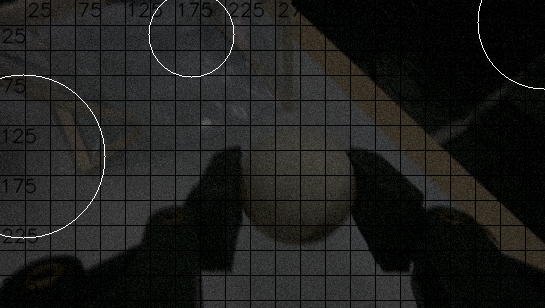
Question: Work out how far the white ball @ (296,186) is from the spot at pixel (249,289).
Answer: 19.3 cm

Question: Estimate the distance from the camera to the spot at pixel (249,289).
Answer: 23.8 cm

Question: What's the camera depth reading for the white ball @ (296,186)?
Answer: 8.0 cm

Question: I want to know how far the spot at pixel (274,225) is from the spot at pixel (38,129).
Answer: 30.9 cm

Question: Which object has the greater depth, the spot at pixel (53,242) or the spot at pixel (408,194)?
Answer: the spot at pixel (53,242)

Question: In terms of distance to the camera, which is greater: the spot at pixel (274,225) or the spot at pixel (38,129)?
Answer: the spot at pixel (38,129)

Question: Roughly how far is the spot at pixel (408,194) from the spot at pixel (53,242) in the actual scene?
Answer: 27.0 cm

